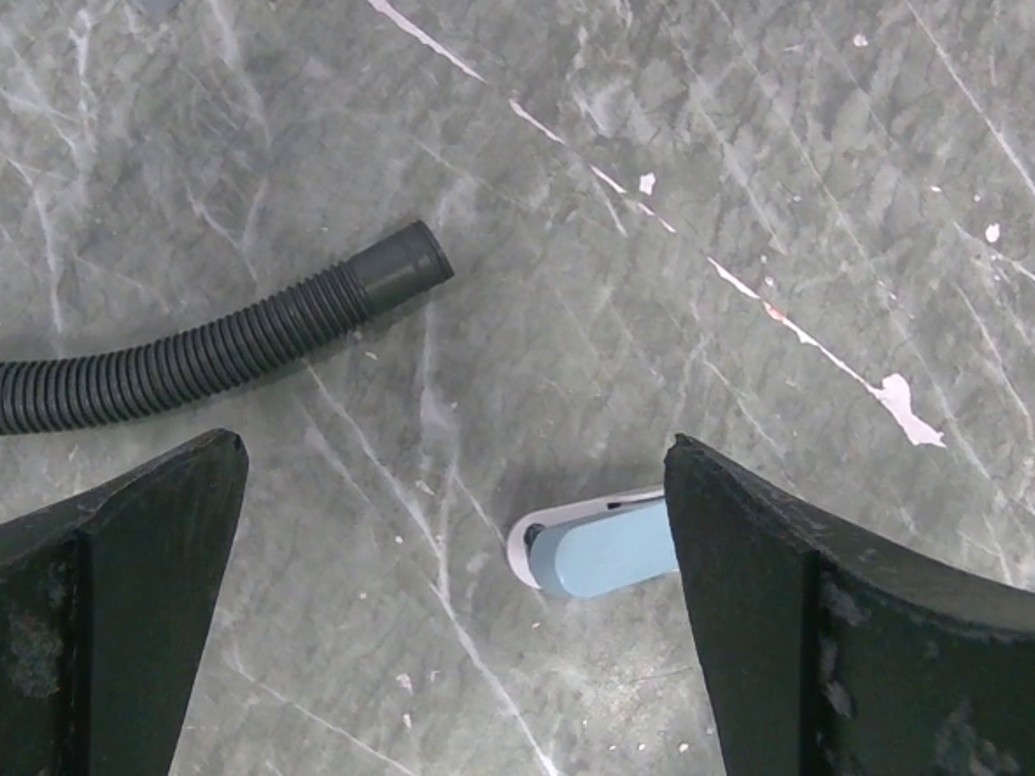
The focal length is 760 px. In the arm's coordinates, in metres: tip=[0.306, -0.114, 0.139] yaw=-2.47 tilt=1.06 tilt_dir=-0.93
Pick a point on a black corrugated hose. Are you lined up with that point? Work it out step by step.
Black corrugated hose: pixel (11, 398)
Where the gripper would land if lowered straight down: (450, 468)
Gap right in the image ≈ -0.145 m
Gap up in the image ≈ 0.021 m
Image right, in the arm's axes = (cos(yaw), sin(yaw)) = (cos(-2.47), sin(-2.47)) = (-0.783, -0.622)
Image up, in the arm's axes = (-sin(yaw), cos(yaw)) = (0.622, -0.783)
Move = gap right × image right + gap up × image up = -0.145 × (-0.783, -0.622) + 0.021 × (0.622, -0.783) = (0.127, 0.074) m
New position = tip + move = (0.306, -0.114) + (0.127, 0.074) = (0.433, -0.040) m
Length of the move = √(0.127² + 0.074²) = 0.147 m
Lined up (within 0.02 m)? 0.147 ≥ 0.02, so no
